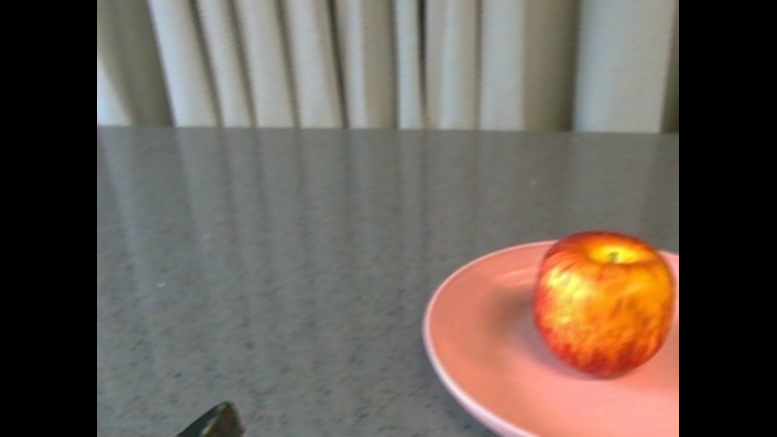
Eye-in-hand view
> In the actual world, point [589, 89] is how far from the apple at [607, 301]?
roughly 45.3 cm
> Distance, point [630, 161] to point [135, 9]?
roughly 53.2 cm
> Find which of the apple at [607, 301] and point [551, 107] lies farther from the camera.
point [551, 107]
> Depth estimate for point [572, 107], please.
roughly 72.8 cm
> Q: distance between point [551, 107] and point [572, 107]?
roughly 2.6 cm
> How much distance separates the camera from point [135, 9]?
roughly 72.6 cm
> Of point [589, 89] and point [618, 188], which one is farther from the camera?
point [589, 89]
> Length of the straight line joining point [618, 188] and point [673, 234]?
roughly 9.4 cm
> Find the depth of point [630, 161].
roughly 63.1 cm
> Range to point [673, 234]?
roughly 48.8 cm
